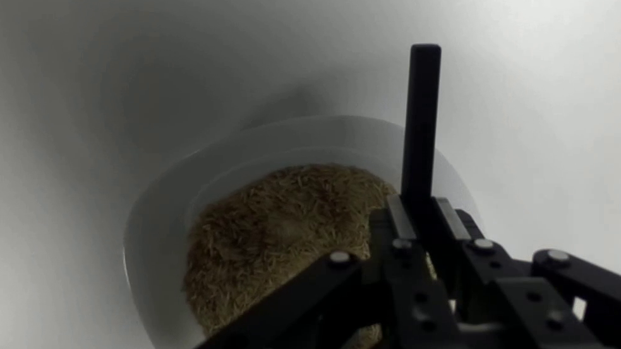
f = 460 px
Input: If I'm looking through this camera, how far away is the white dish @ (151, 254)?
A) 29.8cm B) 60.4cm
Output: A
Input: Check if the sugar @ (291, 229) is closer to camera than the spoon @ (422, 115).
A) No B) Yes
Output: A
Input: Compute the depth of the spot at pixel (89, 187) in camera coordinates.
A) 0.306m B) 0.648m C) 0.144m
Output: A
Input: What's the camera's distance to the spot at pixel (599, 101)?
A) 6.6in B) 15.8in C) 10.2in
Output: C
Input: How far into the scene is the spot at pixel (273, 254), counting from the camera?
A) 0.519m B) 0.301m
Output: B
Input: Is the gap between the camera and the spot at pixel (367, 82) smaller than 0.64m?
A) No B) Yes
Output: B
